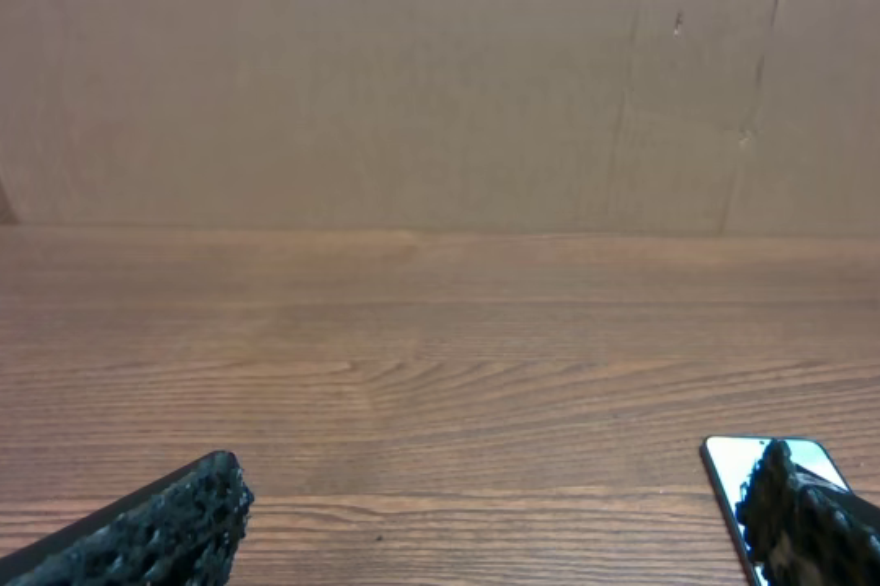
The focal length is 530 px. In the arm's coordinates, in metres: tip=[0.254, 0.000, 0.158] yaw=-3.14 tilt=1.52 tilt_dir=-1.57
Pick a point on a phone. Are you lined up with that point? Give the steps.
Phone: pixel (734, 453)
Spot straight below the gripper: below the picture
Gap right in the picture ≈ 0.150 m
Gap up in the picture ≈ 0.168 m
Picture right, in the arm's axes = (cos(yaw), sin(yaw)) = (cos(-3.14), sin(-3.14)) = (-1.000, -0.002)
Picture up, in the arm's axes = (-sin(yaw), cos(yaw)) = (0.002, -1.000)
Move = gap right × picture right + gap up × picture up = 0.150 × (-1.000, -0.002) + 0.168 × (0.002, -1.000) = (-0.150, -0.168) m
Goal = tip + move = (0.254, 0.000) + (-0.150, -0.168) = (0.104, -0.168) m
Distance to move = √((-0.150)² + (-0.168)²) = 0.225 m
Lined up (within 0.02 m)? 0.225 ≥ 0.02, so no
